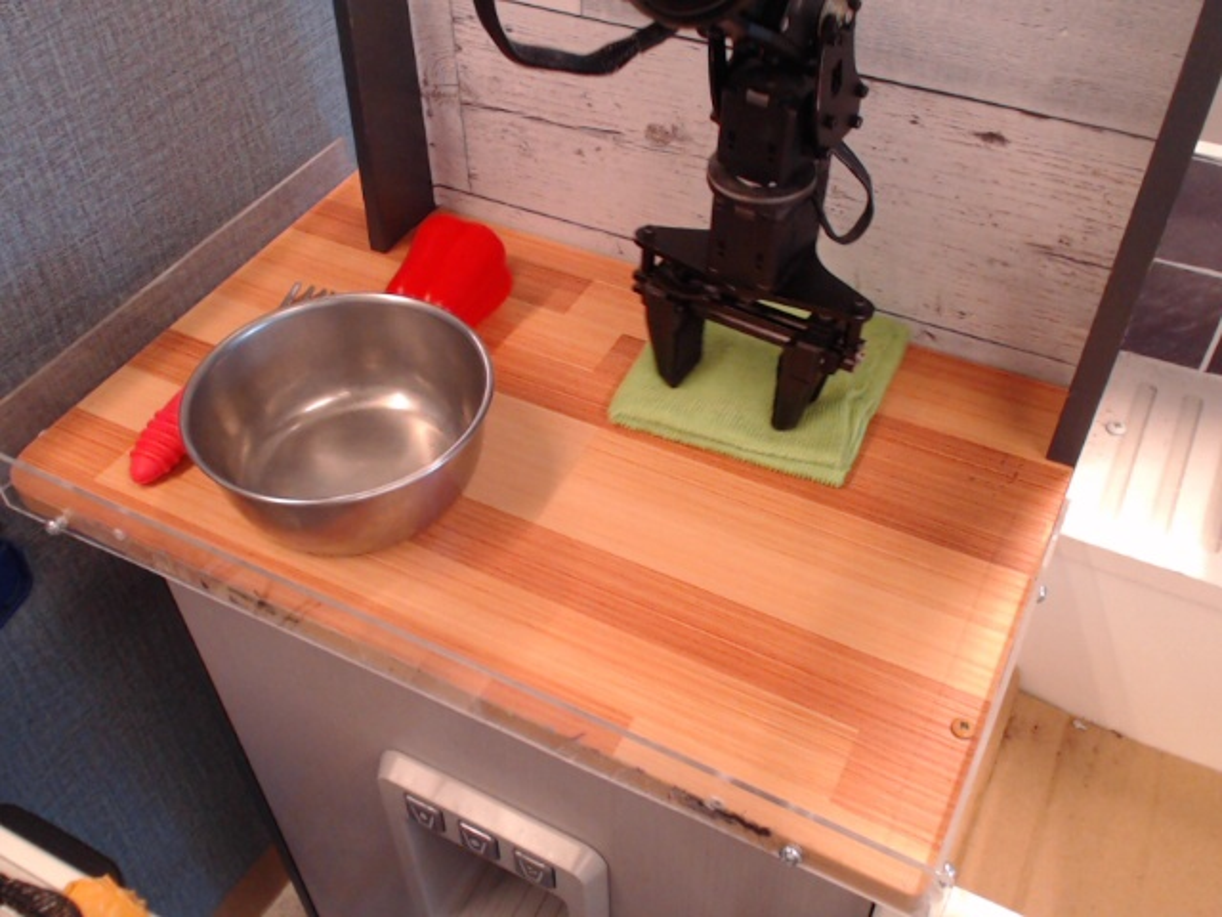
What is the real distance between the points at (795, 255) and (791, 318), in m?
0.026
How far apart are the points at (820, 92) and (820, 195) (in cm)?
7.3
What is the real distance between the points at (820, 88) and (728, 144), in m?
0.043
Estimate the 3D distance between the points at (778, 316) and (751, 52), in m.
0.101
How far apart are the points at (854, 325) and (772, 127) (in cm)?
8.6
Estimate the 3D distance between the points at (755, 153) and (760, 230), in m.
0.030
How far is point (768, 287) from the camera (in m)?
0.441
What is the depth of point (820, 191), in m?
0.446
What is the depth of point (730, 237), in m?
0.435
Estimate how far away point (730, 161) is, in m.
0.414
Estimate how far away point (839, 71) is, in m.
0.387
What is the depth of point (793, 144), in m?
0.399
